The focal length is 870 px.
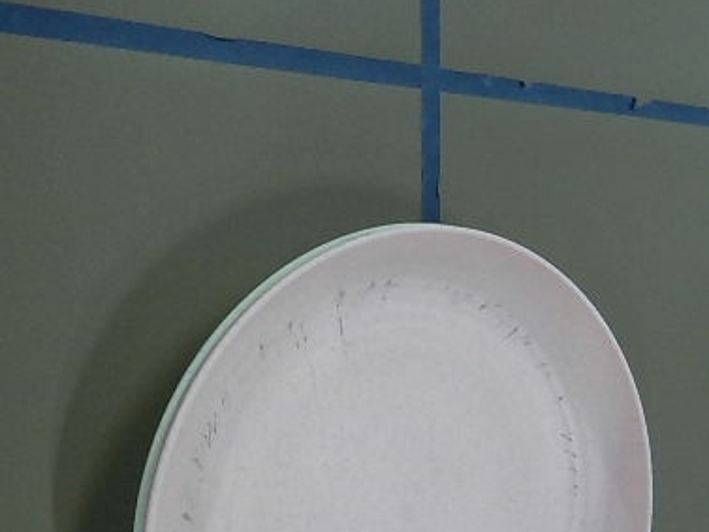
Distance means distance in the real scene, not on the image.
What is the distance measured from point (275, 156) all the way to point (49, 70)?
0.09 metres

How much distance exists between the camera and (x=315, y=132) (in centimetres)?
34.4

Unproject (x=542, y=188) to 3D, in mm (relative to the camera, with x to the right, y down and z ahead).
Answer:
(87, -36, 406)

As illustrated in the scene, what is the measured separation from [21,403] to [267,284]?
0.09 metres

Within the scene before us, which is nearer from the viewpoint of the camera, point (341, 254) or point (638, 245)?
point (341, 254)

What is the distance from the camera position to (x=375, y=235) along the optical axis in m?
0.32

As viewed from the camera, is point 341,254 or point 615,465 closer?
point 341,254

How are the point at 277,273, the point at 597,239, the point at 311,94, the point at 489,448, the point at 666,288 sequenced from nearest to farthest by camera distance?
the point at 277,273 → the point at 311,94 → the point at 489,448 → the point at 597,239 → the point at 666,288

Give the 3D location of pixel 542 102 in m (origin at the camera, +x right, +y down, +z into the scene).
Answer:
(0.087, -0.076, 0.406)

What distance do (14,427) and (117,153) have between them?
0.323 ft

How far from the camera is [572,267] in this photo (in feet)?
1.37

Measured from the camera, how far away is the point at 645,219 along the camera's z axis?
443 millimetres

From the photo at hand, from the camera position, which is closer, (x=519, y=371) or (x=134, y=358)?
(x=134, y=358)

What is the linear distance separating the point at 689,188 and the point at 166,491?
316mm

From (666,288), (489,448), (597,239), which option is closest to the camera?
(489,448)

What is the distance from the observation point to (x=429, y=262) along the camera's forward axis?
1.115ft

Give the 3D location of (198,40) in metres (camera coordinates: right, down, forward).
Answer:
(-0.057, -0.082, 0.320)

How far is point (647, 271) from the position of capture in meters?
0.44

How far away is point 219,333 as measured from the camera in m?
0.29

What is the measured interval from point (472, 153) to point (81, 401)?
0.637 feet

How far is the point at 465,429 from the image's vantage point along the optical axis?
0.36 meters

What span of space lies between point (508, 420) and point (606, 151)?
0.14 metres

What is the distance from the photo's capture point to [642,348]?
1.450 ft
